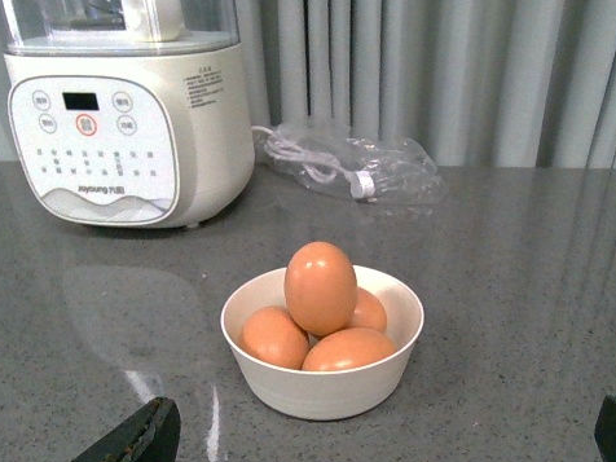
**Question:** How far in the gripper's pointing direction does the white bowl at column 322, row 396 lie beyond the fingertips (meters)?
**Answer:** 0.132m

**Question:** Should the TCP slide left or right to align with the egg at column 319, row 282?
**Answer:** left

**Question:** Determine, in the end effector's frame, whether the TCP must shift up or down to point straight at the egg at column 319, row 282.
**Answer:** down

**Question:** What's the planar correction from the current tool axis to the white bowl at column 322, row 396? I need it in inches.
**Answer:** 0.6in left, 4.4in down

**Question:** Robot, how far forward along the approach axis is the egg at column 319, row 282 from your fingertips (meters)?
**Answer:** 0.172m

